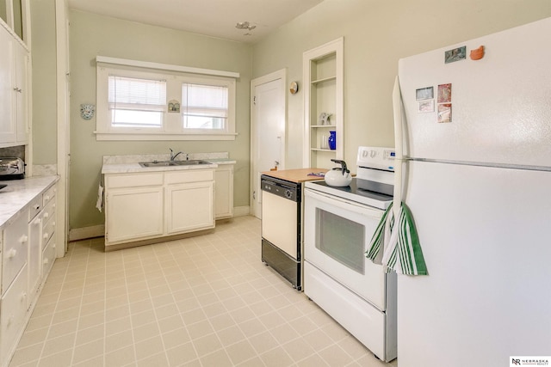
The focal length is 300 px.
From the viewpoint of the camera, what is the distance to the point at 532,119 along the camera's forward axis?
1.01 metres

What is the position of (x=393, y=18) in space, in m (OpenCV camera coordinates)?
(0.97, -1.36, 2.47)

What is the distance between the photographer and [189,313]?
223 centimetres

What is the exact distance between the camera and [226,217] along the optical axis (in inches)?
181

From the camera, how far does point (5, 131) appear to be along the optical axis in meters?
2.30

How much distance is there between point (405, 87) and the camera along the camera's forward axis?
1435mm

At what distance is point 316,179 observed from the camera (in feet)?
8.38

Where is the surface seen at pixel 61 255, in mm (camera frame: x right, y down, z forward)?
(-2286, 773, 3209)

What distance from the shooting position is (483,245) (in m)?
1.17

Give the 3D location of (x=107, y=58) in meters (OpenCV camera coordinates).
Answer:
(-2.07, -1.54, 3.69)

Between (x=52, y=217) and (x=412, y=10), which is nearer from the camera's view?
(x=412, y=10)

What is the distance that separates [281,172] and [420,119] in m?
1.80

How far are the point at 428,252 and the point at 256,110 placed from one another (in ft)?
12.5

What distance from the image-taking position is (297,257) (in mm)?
2498

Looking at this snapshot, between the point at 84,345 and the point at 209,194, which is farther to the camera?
the point at 209,194

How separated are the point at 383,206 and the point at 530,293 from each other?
28.5 inches

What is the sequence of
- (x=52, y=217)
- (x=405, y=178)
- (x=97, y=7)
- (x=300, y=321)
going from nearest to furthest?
(x=405, y=178)
(x=300, y=321)
(x=52, y=217)
(x=97, y=7)

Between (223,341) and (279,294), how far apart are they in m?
0.70

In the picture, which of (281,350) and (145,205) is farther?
(145,205)

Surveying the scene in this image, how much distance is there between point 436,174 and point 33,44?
148 inches

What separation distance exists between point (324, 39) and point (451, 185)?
99.9 inches

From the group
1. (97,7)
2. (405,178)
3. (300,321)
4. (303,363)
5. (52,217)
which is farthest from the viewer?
(97,7)

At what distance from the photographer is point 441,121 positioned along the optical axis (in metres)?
1.29
